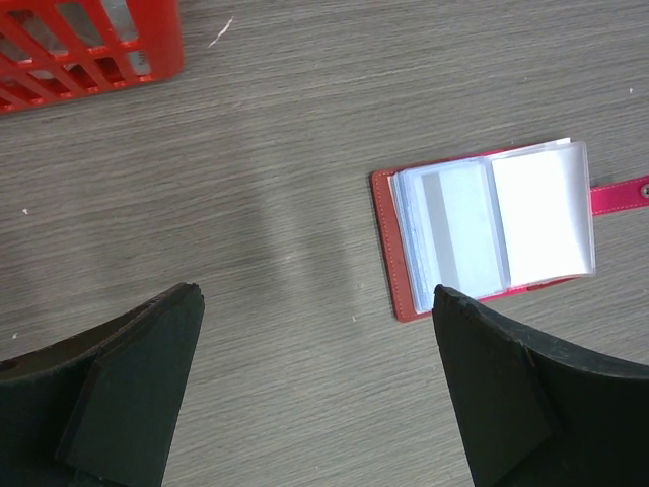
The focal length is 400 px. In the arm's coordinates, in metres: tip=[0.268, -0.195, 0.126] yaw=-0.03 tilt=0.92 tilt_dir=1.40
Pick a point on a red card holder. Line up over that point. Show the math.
Red card holder: pixel (611, 198)
Where the gripper would land: (286, 278)
Gap right in the picture ≈ 0.239 m
Gap up in the picture ≈ 0.057 m
Picture right, in the arm's axes = (cos(yaw), sin(yaw)) = (cos(-0.03), sin(-0.03)) = (1.000, -0.030)
Picture up, in the arm's axes = (-sin(yaw), cos(yaw)) = (0.030, 1.000)
Move = gap right · picture right + gap up · picture up = 0.239 · (1.000, -0.030) + 0.057 · (0.030, 1.000) = (0.241, 0.050) m
New position = tip + move = (0.268, -0.195) + (0.241, 0.050) = (0.509, -0.145) m
Length of the move = √(0.241² + 0.050²) = 0.246 m
Lined up before the move (within 0.02 m)? 0.246 ≥ 0.02, so no
